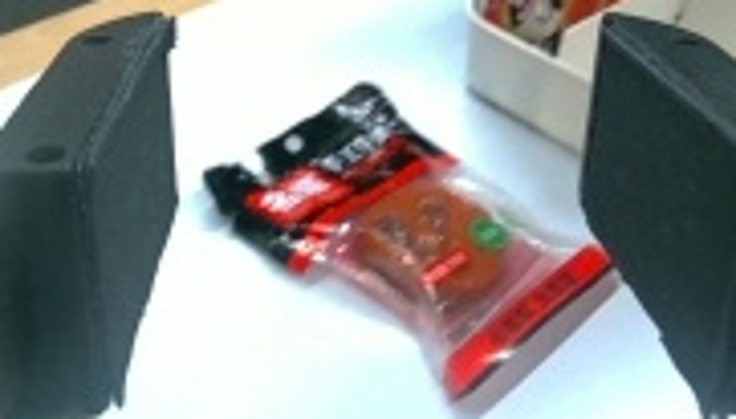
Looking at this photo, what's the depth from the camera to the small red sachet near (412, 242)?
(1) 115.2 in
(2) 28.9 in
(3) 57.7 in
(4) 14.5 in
(4)
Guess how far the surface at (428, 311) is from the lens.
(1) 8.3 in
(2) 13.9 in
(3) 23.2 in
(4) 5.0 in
(2)
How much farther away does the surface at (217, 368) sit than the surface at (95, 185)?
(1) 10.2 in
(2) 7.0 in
(1)
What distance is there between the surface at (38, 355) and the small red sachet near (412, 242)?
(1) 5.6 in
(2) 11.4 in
(2)
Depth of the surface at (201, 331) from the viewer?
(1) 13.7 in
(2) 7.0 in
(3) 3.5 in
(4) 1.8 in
(1)
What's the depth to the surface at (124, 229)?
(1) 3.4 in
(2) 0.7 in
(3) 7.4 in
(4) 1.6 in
(1)
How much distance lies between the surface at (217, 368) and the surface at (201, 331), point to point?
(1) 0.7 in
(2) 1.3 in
(1)
